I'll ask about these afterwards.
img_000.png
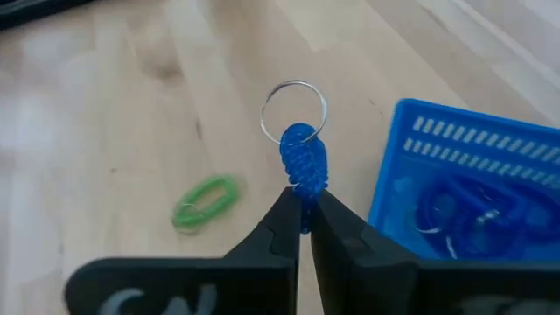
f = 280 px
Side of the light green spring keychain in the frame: left.
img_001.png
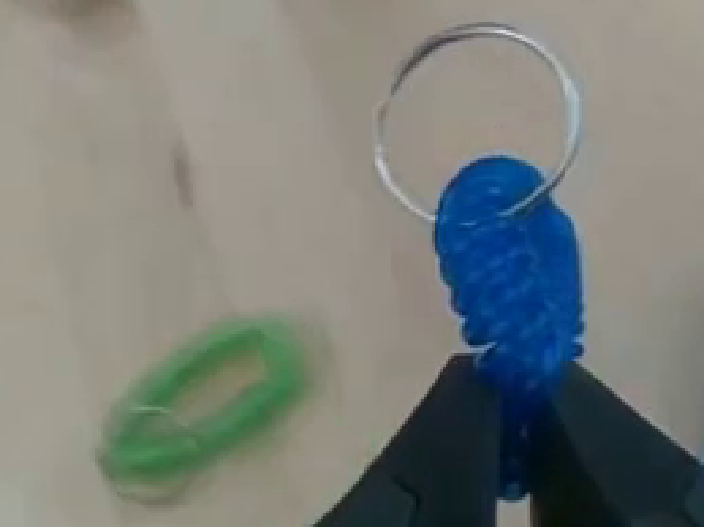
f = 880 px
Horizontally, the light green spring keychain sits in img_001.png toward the left.
